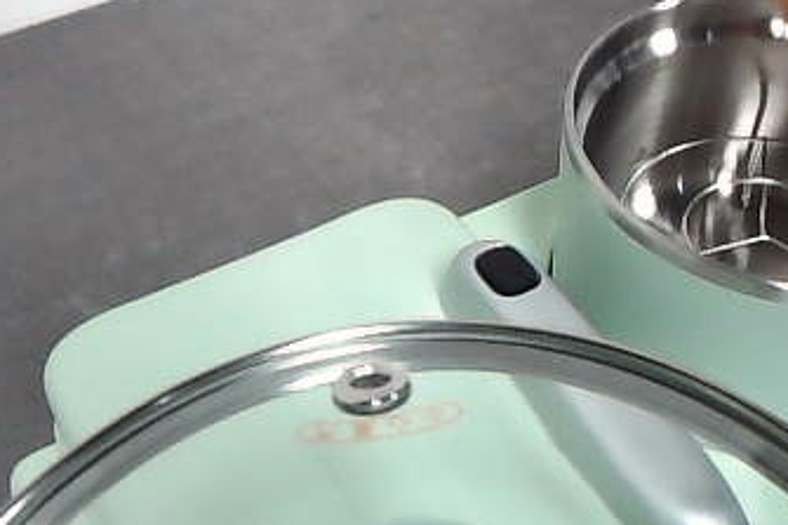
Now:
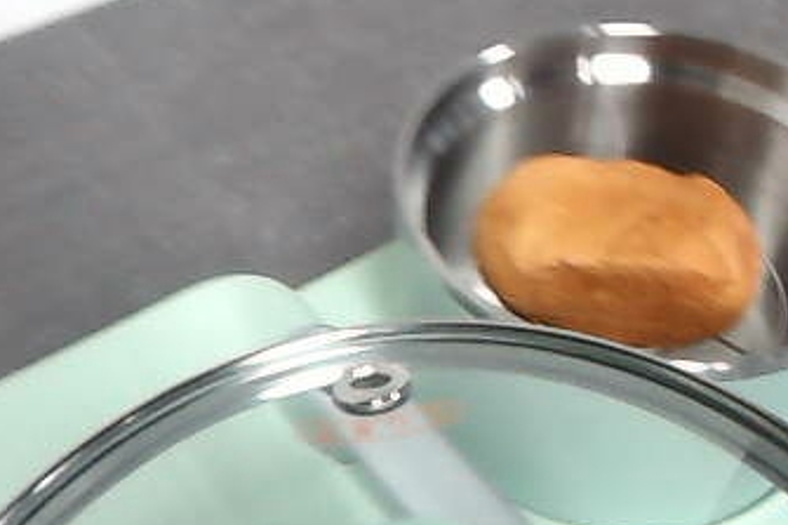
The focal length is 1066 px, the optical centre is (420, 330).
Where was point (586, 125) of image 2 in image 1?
[743, 82]
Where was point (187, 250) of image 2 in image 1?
[342, 183]
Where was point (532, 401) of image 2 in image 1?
[682, 322]
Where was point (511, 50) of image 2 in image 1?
[678, 6]
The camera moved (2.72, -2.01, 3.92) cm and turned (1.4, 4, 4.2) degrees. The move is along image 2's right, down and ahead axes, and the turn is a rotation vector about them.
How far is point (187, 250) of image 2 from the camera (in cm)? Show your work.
Same point in image 1: (342, 183)
Lens distortion: small
Without the rotation = (342, 183) rotated by (-1.4, -4, -4.2) degrees = (257, 217)
Shift in x = 257 - 187 = 70 px
Pixels from centre = 257 - 420 = -163 px
Depth = (focal length * move right - pixels from centre * move ahead) / shift = (1066 * 2.72 - (-163) * 3.92) / 70 = (2899.52 - (-638.96)) / 70 = 3538.48 / 70 = 50.5 cm
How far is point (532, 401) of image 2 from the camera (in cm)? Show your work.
Same point in image 1: (682, 322)
Lens distortion: small
Without the rotation = (682, 322) rotated by (-1.4, -4, -4.2) degrees = (604, 332)
Shift in x = 604 - 532 = 72 px
Pixels from centre = 604 - 420 = 184 px
Depth = (focal length * move right - pixels from centre * move ahead) / shift = (1066 * 2.72 - 184 * 3.92) / 72 = (2899.52 - 721.28) / 72 = 2178.24 / 72 = 30.3 cm
